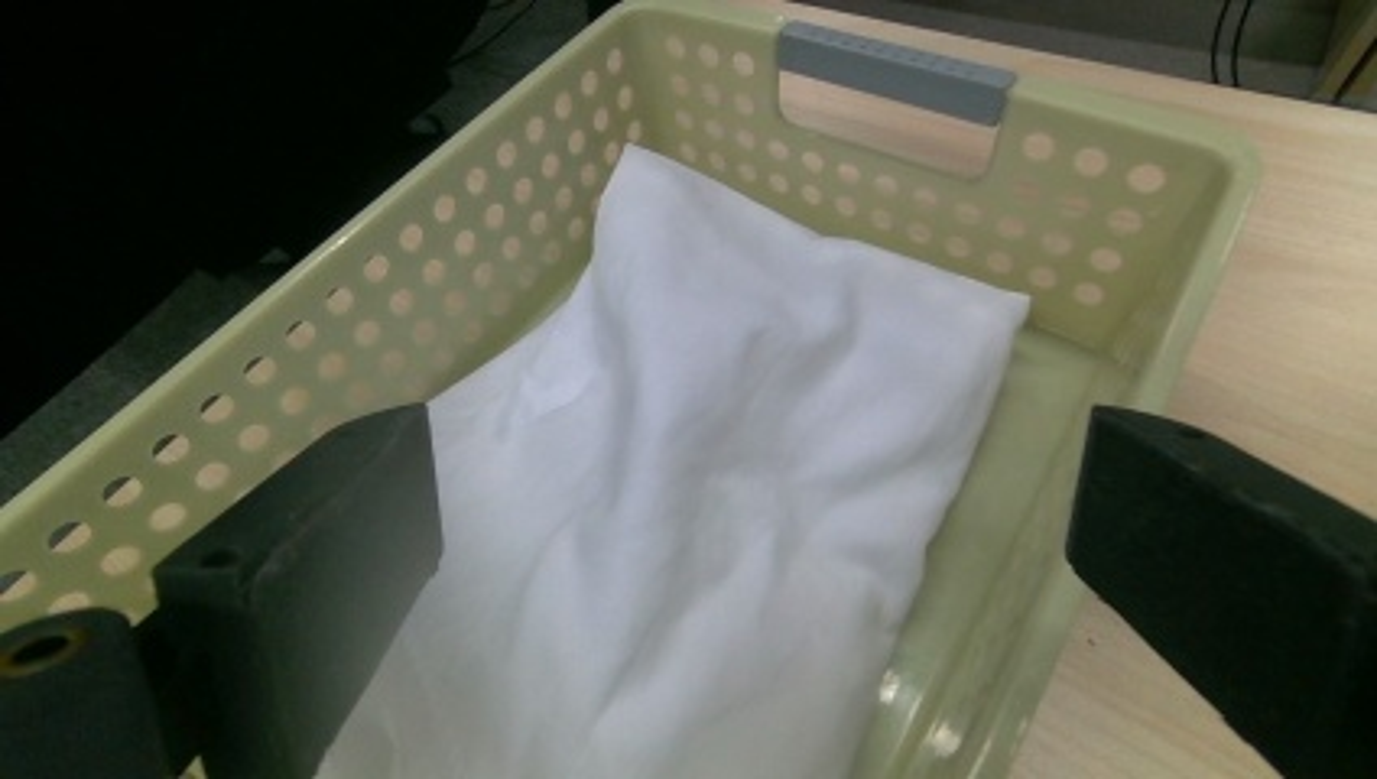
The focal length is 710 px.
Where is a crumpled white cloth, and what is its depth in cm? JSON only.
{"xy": [699, 520], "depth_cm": 18.0}
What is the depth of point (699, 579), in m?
0.173
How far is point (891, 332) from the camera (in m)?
0.227
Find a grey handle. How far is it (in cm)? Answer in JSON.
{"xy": [894, 69], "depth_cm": 22.2}
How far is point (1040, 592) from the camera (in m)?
0.127
